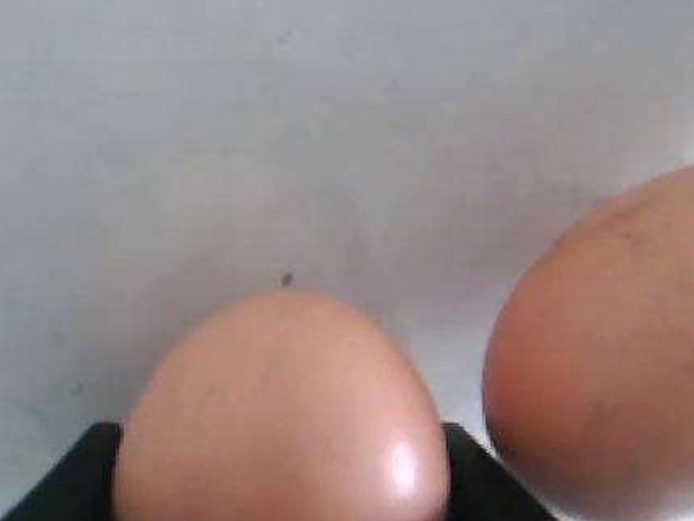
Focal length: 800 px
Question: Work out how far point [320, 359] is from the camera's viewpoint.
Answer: 0.092 meters

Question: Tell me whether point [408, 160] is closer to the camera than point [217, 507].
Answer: No

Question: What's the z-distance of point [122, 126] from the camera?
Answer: 0.103 meters

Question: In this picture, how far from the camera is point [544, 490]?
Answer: 0.106 meters

